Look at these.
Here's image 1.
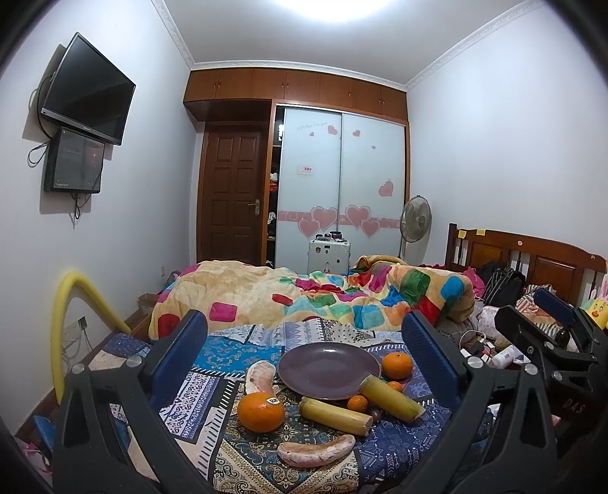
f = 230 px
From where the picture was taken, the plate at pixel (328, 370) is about 0.41 m away.
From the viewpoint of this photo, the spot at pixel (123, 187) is 1.23 m away.
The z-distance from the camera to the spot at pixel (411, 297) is 0.89 m.
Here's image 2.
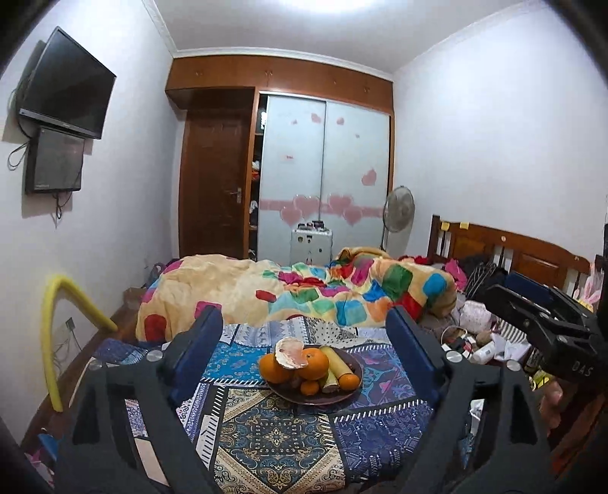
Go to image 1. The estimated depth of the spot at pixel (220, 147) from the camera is 2.71 m.
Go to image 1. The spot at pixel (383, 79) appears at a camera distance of 2.16 m.
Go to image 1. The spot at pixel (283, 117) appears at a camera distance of 2.20 m.
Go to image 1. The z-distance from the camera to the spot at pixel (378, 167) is 2.36 m.
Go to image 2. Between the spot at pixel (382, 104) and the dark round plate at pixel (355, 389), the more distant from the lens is the spot at pixel (382, 104).
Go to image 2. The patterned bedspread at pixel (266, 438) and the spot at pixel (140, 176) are 2.21 m apart.
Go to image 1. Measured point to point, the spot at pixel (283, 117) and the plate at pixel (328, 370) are 2.42 m apart.
